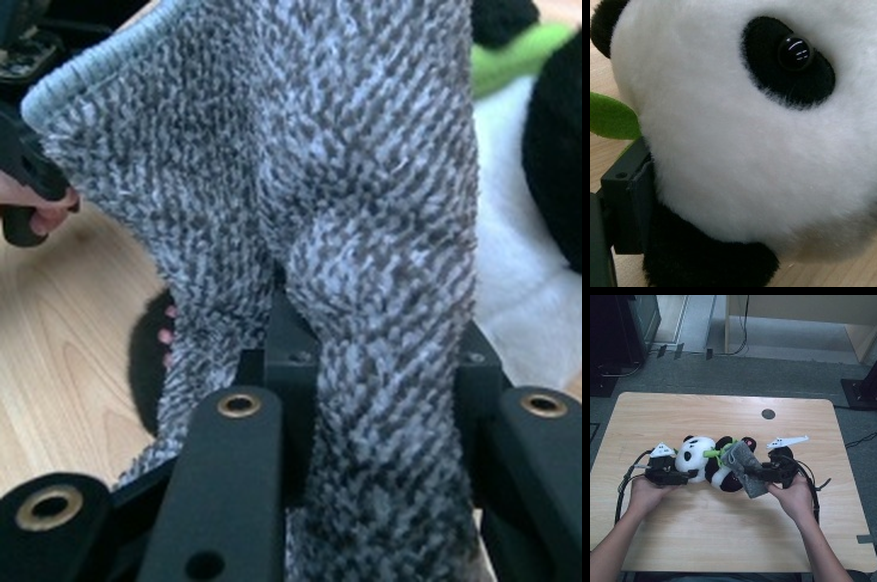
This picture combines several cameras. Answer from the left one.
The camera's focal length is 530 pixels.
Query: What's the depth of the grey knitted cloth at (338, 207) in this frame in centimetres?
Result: 7.9 cm
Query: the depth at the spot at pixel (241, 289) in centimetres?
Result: 11.1 cm
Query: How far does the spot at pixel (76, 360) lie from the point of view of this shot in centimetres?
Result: 29.6 cm
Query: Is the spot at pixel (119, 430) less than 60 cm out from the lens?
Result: yes
